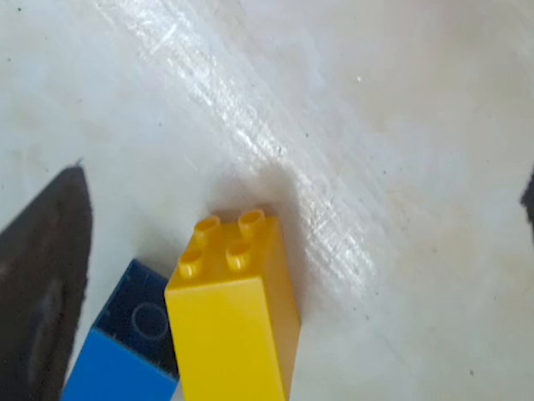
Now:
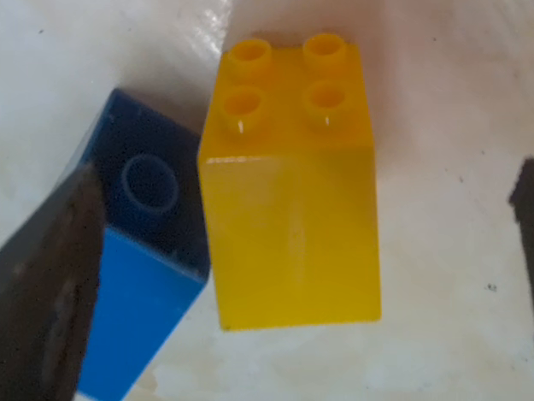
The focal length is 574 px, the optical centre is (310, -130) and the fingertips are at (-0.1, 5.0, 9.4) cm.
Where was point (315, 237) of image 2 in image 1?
[238, 347]
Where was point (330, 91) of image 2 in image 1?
[242, 244]
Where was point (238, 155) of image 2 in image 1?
[185, 288]
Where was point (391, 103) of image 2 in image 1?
[306, 260]
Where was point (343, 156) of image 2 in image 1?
[244, 285]
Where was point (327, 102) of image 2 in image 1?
[238, 251]
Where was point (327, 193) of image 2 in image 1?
[239, 313]
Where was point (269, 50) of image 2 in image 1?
[218, 223]
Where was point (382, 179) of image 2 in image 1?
[306, 321]
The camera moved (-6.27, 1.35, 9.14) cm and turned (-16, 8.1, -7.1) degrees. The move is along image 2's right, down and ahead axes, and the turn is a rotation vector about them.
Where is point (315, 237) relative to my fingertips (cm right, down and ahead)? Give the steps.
In image 1: (238, 347)
Lens distortion: small
Without the rotation = (238, 347) rotated by (16, -8.1, 7.1) degrees = (130, 118)
Parallax in x = 130 - 315 = -185 px
Pixels from centre = 130 - 310 = -180 px
Depth = (focal length * move right - pixels from centre * move ahead) / parallax = (574 * (-6.27) - (-180) * 9.14) / (-185) = (-3598.98 - (-1645.2)) / (-185) = -1953.78 / (-185) = 10.6 cm
Right of the camera ~ 0.1 cm
Down from the camera ~ 6.4 cm
Offset = (right, down, depth) - fingertips = (0.1, 6.4, 10.6) - (-0.1, 5.0, 9.4) = (0.2, 1.4, 1.2) cm
Between the fingers? maybe
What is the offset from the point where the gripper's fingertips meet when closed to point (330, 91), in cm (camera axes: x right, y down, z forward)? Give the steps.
In image 1: (242, 244)
Lens distortion: small
Without the rotation = (242, 244) rotated by (16, -8.1, 7.1) degrees = (139, 40)
Parallax in x = 139 - 330 = -191 px
Pixels from centre = 139 - 310 = -171 px
Depth = (focal length * move right - pixels from centre * move ahead) / parallax = (574 * (-6.27) - (-171) * 9.14) / (-191) = (-3598.98 - (-1562.94)) / (-191) = -2036.04 / (-191) = 10.7 cm
Right of the camera ~ 0.4 cm
Down from the camera ~ 3.9 cm
Offset = (right, down, depth) - fingertips = (0.4, 3.9, 10.7) - (-0.1, 5.0, 9.4) = (0.5, -1.1, 1.3) cm
Between the fingers? no
